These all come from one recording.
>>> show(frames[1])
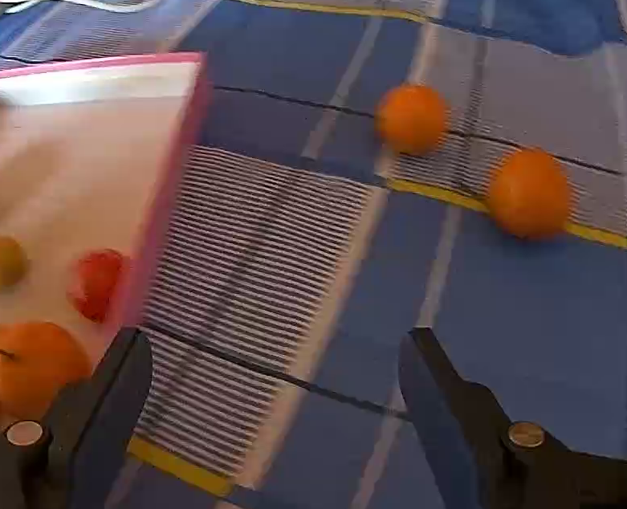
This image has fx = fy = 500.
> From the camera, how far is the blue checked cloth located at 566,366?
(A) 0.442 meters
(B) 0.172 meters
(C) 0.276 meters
B
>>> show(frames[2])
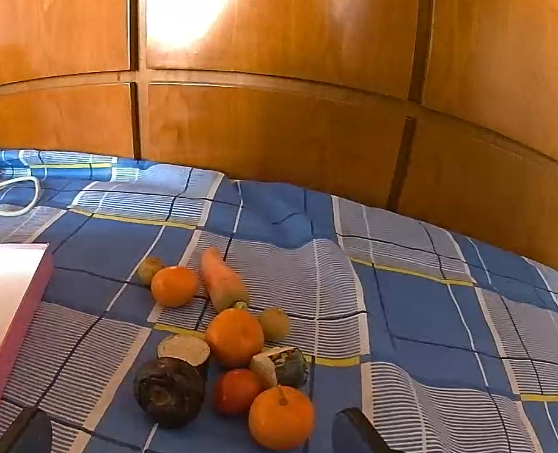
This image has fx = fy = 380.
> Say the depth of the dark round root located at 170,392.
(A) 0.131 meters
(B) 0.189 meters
B
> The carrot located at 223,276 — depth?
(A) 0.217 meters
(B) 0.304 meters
B
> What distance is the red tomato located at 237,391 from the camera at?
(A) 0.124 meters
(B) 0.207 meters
B
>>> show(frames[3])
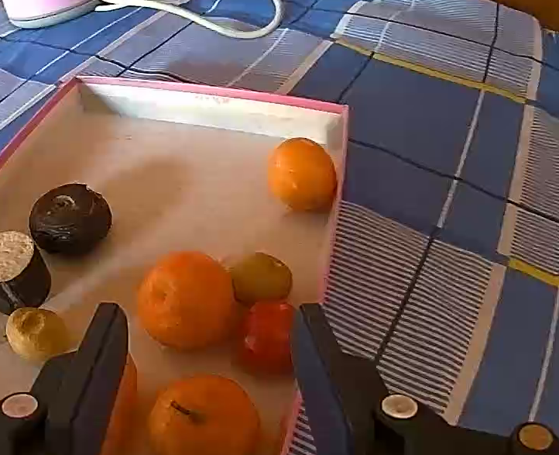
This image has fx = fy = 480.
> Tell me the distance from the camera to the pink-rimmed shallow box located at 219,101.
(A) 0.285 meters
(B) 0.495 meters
A
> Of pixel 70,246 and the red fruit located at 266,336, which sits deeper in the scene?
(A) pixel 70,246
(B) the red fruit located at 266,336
A
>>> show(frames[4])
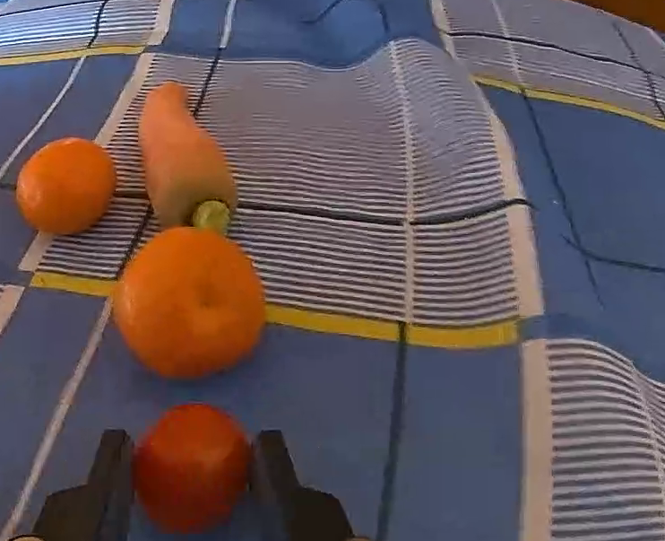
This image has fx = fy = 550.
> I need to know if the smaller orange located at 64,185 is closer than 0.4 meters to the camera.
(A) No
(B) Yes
B
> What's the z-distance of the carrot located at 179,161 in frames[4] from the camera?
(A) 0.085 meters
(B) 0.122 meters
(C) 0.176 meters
C
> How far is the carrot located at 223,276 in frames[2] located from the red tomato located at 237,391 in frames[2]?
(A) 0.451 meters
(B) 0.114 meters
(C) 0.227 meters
B
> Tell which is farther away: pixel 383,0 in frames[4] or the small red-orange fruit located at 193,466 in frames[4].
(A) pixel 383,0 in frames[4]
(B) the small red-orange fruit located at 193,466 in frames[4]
A
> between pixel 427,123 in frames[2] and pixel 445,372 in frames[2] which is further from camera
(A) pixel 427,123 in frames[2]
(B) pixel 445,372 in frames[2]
A
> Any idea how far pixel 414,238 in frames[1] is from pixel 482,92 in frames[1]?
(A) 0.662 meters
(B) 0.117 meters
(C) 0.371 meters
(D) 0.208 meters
B
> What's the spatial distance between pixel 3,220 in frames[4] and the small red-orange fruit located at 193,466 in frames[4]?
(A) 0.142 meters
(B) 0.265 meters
A
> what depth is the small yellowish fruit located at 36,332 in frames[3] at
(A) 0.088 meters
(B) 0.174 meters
B
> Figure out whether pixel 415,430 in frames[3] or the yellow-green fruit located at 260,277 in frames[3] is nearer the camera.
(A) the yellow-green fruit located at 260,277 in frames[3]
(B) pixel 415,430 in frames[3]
B
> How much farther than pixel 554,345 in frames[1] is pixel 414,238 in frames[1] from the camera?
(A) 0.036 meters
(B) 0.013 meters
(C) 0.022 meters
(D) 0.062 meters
A
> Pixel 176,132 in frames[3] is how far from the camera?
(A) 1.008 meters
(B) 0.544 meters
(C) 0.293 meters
C
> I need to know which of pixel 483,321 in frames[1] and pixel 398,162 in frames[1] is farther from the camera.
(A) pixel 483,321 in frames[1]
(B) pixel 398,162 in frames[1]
B
